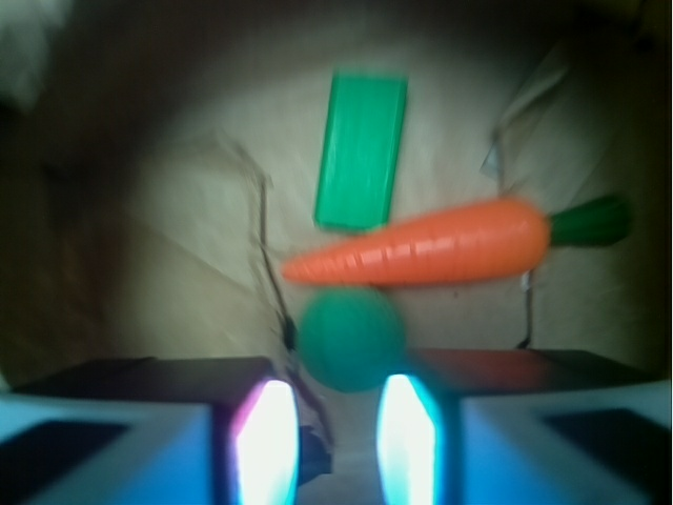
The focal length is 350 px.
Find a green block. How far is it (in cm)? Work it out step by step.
Pixel: (365, 116)
Edges: (350, 231), (370, 76)
Size in the image = √((370 - 350)² + (231 - 76)²) = 156 px
Real size ≈ 6.0 cm
Depth = focal length · real size / size in the image = 350 · 6.0 / 156 = 13.5 cm
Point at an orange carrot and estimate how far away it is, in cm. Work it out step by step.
Pixel: (498, 237)
Edges: (411, 220), (423, 283)
Size in the image = √((423 - 411)² + (283 - 220)²) = 64 px
Real size ≈ 2.4 cm
Depth = focal length · real size / size in the image = 350 · 2.4 / 64 = 13.1 cm
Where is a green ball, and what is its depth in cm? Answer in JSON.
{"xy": [370, 336], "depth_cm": 12.1}
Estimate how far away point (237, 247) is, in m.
0.150
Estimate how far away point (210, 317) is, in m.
0.154
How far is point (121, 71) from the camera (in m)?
0.121
